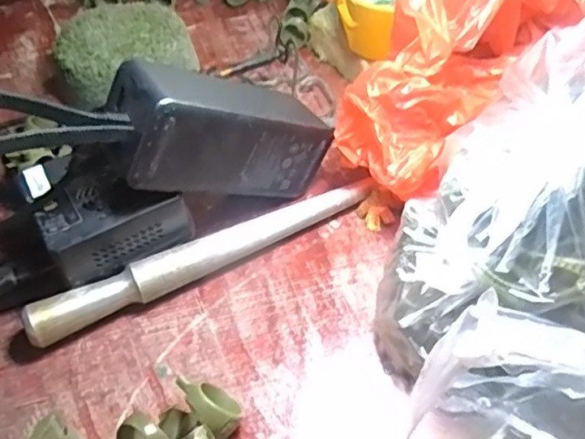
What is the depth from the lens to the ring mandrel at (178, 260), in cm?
34.7
